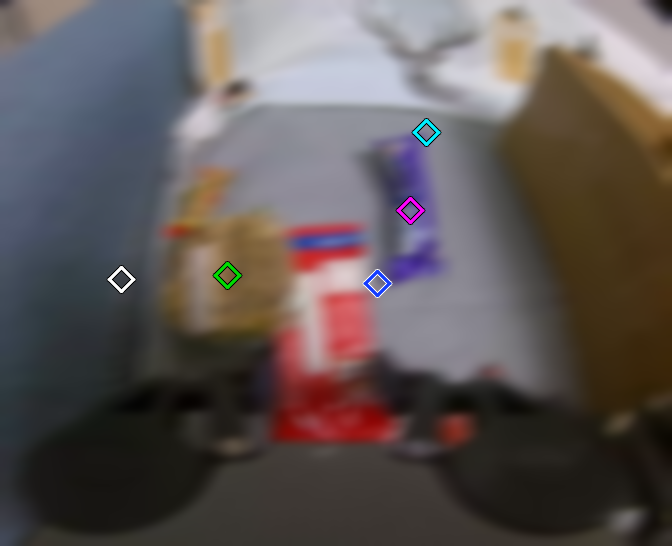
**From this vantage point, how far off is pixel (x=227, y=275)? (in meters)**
0.158 m

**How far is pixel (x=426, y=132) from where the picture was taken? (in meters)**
0.261 m

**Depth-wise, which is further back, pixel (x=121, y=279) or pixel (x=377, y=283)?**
pixel (x=377, y=283)

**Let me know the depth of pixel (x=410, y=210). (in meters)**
0.189 m

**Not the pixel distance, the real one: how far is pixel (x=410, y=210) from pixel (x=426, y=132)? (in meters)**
0.127 m

